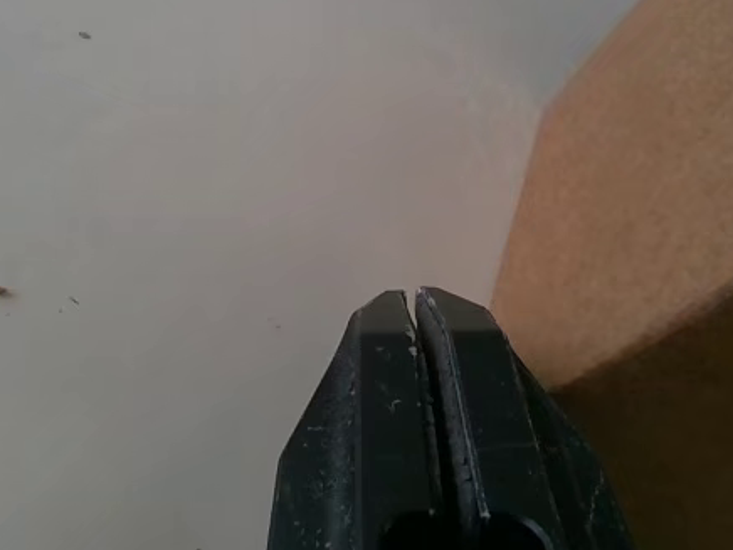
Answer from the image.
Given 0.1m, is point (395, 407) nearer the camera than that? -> Yes
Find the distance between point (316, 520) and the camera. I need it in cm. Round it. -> Close to 6cm.
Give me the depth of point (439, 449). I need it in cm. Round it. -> Approximately 7cm.
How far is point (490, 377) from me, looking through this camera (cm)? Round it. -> I'd say 7cm.
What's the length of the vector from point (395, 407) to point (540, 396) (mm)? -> Close to 16mm.
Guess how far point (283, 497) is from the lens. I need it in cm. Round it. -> Close to 6cm.
